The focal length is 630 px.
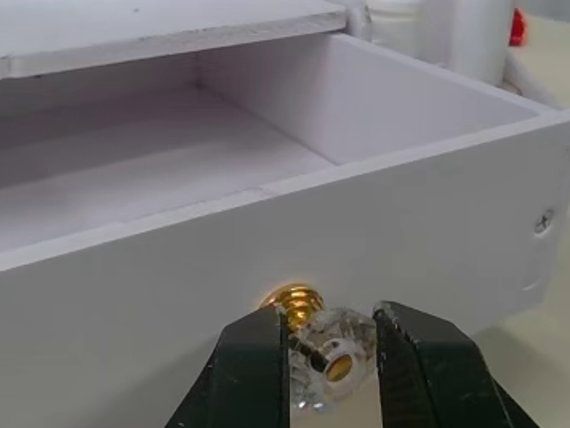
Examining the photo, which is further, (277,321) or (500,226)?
(500,226)

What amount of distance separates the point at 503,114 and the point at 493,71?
0.15m

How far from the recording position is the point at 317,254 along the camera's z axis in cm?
10.4

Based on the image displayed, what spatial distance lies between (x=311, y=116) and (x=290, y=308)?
122 mm

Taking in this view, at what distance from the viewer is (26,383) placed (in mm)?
88

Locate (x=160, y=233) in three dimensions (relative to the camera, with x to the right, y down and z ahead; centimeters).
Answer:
(-1.8, 0.3, 9.1)

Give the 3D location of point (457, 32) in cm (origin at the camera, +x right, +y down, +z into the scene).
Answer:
(7.2, -7.5, 27.1)

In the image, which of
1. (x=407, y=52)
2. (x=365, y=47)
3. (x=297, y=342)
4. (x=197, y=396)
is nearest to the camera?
(x=197, y=396)

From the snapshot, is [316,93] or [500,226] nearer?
[500,226]

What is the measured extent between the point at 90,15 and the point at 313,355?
14.0cm

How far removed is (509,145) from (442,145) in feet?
0.05

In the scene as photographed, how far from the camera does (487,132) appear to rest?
0.12m

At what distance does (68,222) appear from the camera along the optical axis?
0.581 feet

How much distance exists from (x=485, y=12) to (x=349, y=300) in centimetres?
19.3

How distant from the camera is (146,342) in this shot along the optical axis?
0.10m

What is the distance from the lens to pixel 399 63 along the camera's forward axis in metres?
0.17

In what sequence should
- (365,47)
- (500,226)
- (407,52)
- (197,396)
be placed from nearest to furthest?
(197,396) < (500,226) < (365,47) < (407,52)

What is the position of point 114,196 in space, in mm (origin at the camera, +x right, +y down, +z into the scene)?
(-51, -5, 189)

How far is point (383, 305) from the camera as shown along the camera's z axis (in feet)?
0.32

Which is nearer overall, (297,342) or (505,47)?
(297,342)

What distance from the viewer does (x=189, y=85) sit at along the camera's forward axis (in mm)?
277

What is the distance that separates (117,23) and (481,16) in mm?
153

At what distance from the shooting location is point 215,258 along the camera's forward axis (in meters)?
0.10
